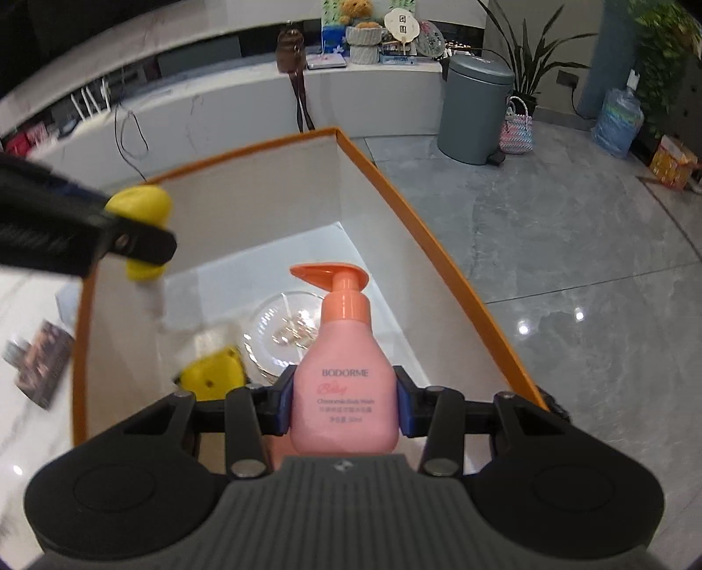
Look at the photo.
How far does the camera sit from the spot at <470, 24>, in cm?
Approximately 101.4 cm.
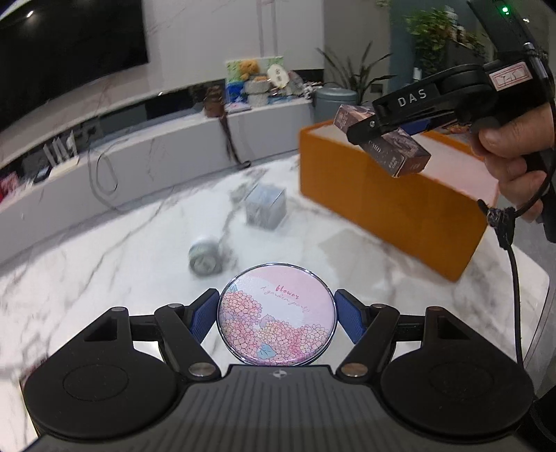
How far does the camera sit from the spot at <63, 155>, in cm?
Approximately 101.1 cm.
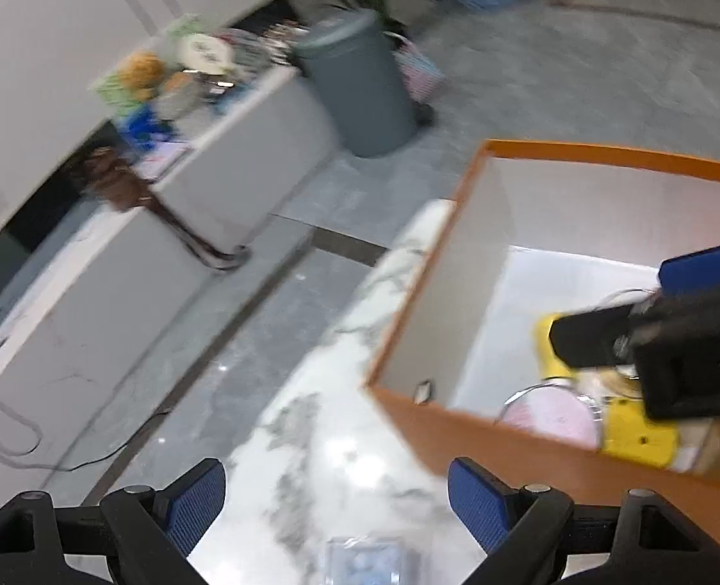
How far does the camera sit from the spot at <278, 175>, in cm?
Approximately 133.3 cm.
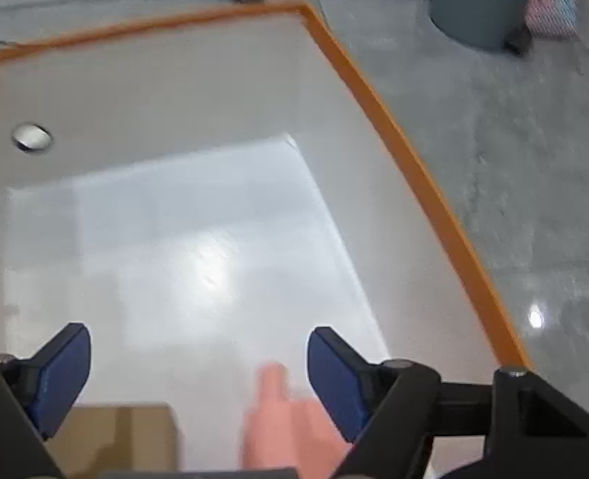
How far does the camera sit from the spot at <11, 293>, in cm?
Approximately 28.1 cm.
